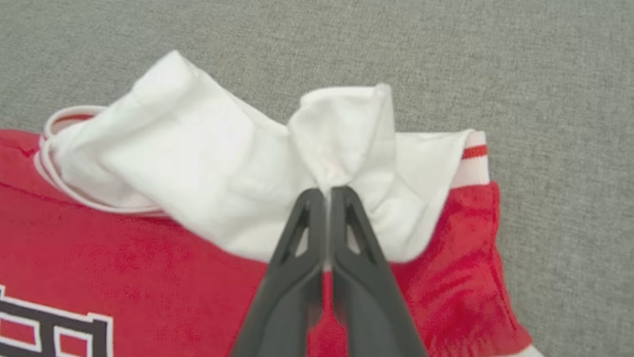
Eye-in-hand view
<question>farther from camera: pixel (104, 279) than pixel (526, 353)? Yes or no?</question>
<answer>Yes.</answer>
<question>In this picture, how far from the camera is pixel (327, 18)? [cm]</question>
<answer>22.1 cm or so.</answer>
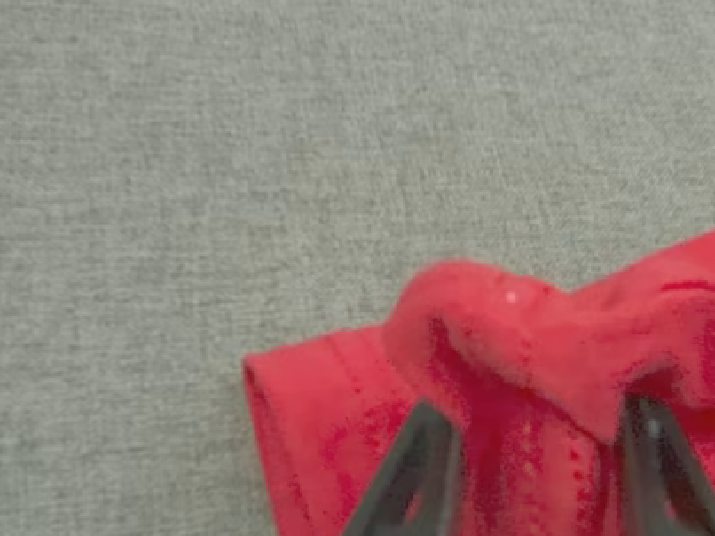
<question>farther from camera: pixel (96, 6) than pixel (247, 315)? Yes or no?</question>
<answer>Yes.</answer>
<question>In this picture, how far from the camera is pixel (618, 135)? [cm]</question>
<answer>18.4 cm or so.</answer>
